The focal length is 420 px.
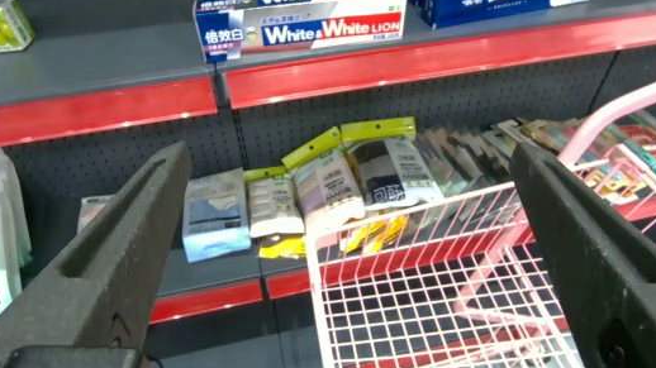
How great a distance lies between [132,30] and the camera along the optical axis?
1.704 feet

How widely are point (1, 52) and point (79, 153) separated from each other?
0.373 metres

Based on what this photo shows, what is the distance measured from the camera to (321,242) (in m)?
0.787

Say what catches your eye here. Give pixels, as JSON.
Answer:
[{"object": "pink cart", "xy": [419, 311]}]

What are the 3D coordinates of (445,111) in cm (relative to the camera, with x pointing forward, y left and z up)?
(97.5, -27.1, 16.9)

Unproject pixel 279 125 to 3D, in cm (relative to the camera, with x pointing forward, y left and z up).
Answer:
(88.4, 10.4, 12.4)

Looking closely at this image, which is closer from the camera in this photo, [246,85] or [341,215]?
[246,85]

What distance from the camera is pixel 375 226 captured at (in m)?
0.764

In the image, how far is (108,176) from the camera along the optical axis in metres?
0.874

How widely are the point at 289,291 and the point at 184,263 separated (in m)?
0.200

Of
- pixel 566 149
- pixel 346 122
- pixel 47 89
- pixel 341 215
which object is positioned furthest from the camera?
pixel 346 122

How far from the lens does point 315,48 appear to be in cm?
45.5

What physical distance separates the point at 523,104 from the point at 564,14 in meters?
0.537

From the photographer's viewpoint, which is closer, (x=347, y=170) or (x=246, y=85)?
(x=246, y=85)

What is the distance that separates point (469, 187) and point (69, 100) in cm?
70.4

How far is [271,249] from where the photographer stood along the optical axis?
0.788 m

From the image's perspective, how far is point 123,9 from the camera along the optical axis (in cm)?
57.1

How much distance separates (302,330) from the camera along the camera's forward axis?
3.738 ft
